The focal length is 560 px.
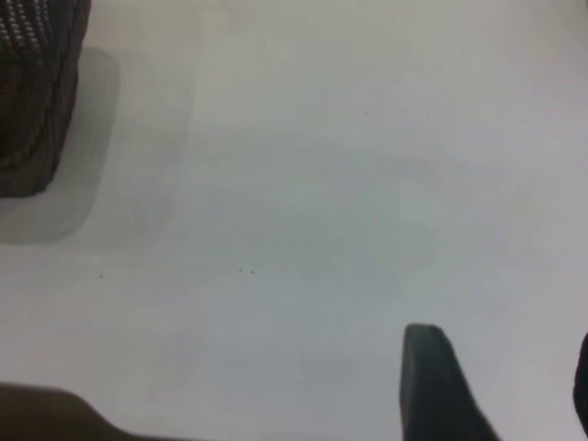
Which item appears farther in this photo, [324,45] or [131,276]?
[324,45]

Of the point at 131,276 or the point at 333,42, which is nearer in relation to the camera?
the point at 131,276

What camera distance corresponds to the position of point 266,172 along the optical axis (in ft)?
1.625

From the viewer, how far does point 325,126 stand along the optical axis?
1.709 feet

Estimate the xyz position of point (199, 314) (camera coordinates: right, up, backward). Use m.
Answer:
(-0.069, -0.070, -0.435)

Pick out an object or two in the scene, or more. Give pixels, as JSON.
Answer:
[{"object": "basket", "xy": [37, 100]}]

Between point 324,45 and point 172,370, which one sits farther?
point 324,45

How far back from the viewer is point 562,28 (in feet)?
1.963

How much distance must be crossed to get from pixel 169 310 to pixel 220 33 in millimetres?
288

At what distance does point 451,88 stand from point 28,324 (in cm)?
43.0

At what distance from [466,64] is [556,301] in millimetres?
251

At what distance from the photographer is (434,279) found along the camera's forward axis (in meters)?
0.460

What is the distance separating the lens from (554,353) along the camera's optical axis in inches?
17.27

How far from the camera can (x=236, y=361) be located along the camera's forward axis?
421 mm

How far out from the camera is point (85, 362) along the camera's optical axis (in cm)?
41.3

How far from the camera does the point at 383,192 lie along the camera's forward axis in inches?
19.45

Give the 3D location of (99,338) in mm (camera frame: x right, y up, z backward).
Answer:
(-142, -85, -422)

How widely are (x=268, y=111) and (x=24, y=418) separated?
1.052ft
